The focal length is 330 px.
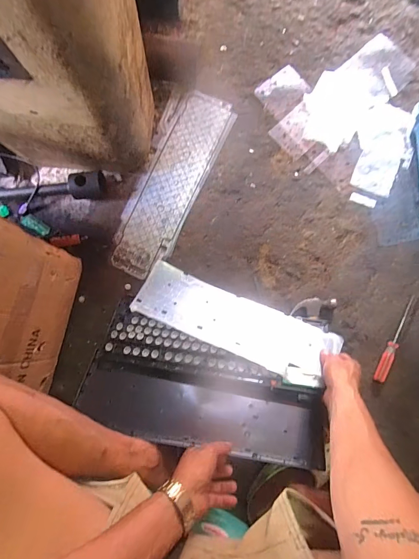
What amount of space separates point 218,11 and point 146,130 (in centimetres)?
38.8

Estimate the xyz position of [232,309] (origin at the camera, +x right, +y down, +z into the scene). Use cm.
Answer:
(4.8, 6.3, 69.2)

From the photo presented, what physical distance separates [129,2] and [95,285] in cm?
51.8

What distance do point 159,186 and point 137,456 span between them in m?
0.55

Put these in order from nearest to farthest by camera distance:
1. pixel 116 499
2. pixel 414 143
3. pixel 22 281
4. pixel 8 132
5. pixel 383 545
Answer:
pixel 383 545, pixel 116 499, pixel 22 281, pixel 8 132, pixel 414 143

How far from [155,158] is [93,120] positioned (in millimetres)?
239

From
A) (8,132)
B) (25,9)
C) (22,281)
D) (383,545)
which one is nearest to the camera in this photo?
(383,545)

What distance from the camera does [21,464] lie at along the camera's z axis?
0.35 m

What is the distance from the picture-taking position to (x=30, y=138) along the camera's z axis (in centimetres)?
60.5

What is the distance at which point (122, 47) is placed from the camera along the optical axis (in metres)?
0.47

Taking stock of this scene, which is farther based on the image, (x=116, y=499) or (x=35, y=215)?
(x=35, y=215)

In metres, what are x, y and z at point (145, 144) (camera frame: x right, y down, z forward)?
(-0.140, -0.295, 0.714)

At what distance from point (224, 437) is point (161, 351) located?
0.20m

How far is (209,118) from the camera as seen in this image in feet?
2.52

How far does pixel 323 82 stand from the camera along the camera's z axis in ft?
2.50

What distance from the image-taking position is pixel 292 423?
584 millimetres

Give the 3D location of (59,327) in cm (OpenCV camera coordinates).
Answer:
(-30.4, 9.8, 66.3)

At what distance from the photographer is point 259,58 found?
77.6 centimetres

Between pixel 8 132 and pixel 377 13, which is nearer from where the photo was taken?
pixel 8 132

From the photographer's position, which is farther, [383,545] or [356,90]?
[356,90]

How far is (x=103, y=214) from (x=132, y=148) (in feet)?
0.57

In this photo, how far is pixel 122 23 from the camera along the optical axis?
461 millimetres

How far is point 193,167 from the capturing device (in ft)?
2.50
